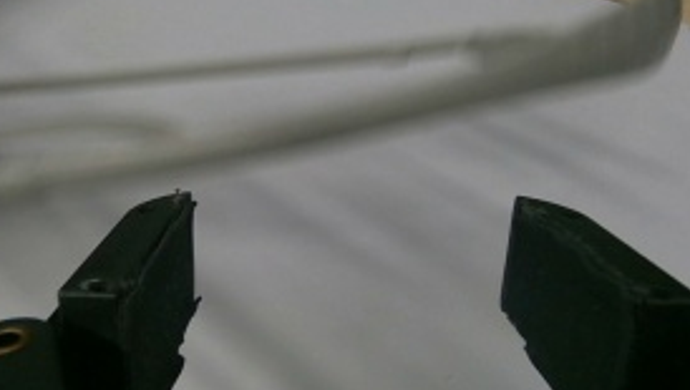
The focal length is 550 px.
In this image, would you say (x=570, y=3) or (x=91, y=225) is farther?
(x=570, y=3)

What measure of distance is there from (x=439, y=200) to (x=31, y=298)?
0.189 metres

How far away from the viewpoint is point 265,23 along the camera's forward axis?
0.335 metres

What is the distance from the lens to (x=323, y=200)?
259mm

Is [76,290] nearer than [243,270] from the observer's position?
Yes

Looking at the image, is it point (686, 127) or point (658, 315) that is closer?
point (658, 315)

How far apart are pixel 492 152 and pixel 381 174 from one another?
0.055m

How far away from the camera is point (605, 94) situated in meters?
0.293

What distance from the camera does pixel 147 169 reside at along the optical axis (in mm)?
271

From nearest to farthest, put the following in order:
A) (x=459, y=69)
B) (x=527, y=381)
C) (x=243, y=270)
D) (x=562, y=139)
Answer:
(x=527, y=381), (x=243, y=270), (x=562, y=139), (x=459, y=69)

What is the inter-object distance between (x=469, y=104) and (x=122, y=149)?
18.1 cm

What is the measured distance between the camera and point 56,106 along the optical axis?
299 millimetres

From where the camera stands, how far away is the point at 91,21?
34.3 centimetres

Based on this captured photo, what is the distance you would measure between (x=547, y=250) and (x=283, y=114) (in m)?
0.218

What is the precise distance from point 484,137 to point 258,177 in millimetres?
114

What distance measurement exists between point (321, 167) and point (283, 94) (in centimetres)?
5.6

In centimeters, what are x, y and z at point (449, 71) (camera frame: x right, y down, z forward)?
(5.6, -6.8, 30.6)

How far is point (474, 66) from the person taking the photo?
1.007ft

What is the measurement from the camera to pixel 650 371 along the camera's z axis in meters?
0.072

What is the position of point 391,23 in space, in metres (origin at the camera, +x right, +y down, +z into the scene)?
(0.027, -0.103, 0.331)

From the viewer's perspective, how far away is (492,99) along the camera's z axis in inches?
11.25

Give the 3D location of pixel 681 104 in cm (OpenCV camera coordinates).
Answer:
(16.6, -4.5, 28.7)

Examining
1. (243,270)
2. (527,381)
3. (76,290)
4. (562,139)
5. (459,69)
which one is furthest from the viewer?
(459,69)
